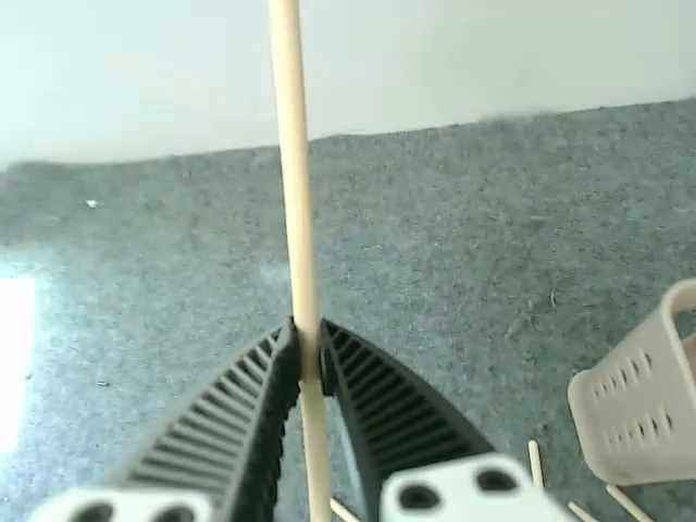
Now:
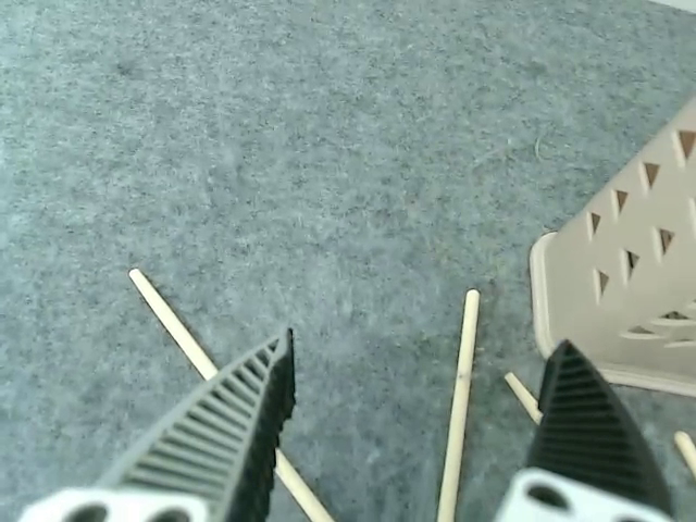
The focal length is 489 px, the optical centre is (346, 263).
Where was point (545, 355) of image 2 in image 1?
[596, 474]
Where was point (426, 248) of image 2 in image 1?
[491, 413]
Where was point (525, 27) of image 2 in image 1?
[519, 184]
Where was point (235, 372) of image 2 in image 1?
on the gripper
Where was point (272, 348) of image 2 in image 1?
on the gripper
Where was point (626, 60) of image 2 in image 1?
[610, 182]
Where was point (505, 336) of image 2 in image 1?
[563, 468]
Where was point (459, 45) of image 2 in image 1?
[472, 224]
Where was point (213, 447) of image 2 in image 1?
on the gripper
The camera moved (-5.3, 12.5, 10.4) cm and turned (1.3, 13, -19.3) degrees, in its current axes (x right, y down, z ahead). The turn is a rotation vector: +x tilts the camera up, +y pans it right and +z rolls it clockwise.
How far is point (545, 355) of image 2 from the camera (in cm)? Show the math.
Match in image 1: (596, 474)
Lens distortion: small
Corrected for the turn = (596, 474) rotated by (-1.3, -13, 19.3) degrees = (394, 522)
Shift in y = 522 - 355 = 167 px
Pixels from centre = 522 - 263 = 259 px
Depth = (focal length × move down - pixels from centre × move ahead) / shift = (489 × 12.5 - 259 × 10.4) / 167 = (6112.5 - 2693.6) / 167 = 3418.9 / 167 = 20.5 cm
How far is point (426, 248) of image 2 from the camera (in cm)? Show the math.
Match in image 1: (491, 413)
Lens distortion: small
Corrected for the turn = (491, 413) rotated by (-1.3, -13, 19.3) degrees = (321, 441)
Shift in y = 441 - 248 = 193 px
Pixels from centre = 441 - 263 = 178 px
Depth = (focal length × move down - pixels from centre × move ahead) / shift = (489 × 12.5 - 178 × 10.4) / 193 = (6112.5 - 1851.2) / 193 = 4261.3 / 193 = 22.1 cm
